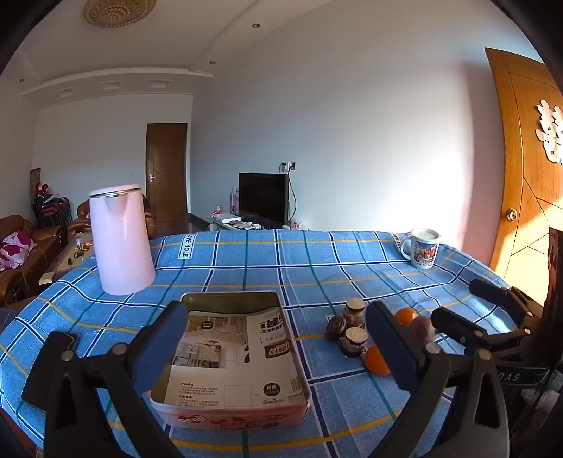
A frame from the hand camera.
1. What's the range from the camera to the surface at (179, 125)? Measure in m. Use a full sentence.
In this image, the depth of the surface at (179, 125) is roughly 3.679 metres.
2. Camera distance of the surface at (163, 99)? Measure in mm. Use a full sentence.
From the lens, the surface at (163, 99) is about 3209 millimetres away.
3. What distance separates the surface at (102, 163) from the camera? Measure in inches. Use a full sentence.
The depth of the surface at (102, 163) is 110.1 inches.
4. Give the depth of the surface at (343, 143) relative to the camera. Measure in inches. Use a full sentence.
The camera sees the surface at (343, 143) at a depth of 55.7 inches.
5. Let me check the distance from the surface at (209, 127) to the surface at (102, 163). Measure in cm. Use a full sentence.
Going straight from the surface at (209, 127) to the surface at (102, 163) covers 215.0 centimetres.
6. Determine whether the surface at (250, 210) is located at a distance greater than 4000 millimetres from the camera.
no
